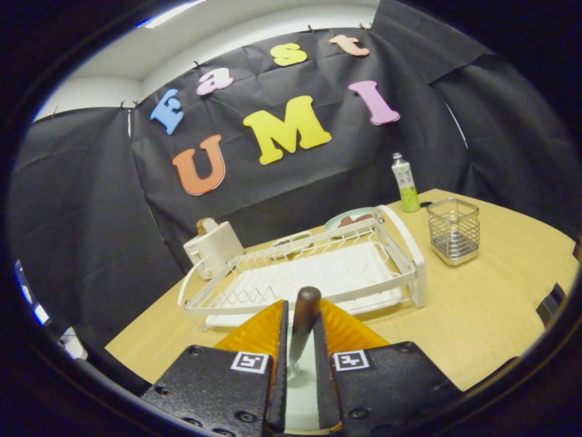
Can you tell how far the spoon at [305, 303] is from the camera? 10.4 centimetres
Depth of the green-and-white bottle at [406, 182] from the viewer? 51.6 centimetres
If I'm looking through this camera, how far away is pixel [438, 304]? 18.2 centimetres
